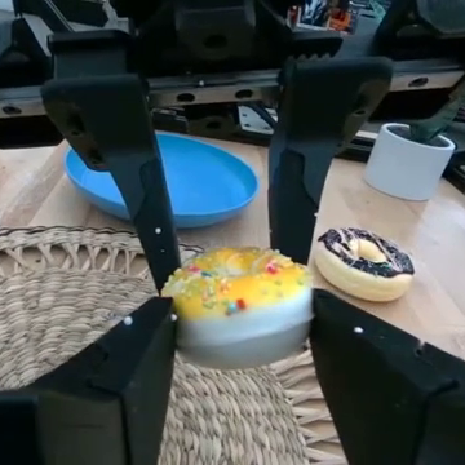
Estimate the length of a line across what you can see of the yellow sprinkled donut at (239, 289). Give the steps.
True size ~ 3.2 cm
Opposite edges: (237, 248), (237, 367)
Apparent size = 367 - 248 = 119 px
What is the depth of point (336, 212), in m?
0.47
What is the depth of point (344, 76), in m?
0.12
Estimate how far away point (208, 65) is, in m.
0.14
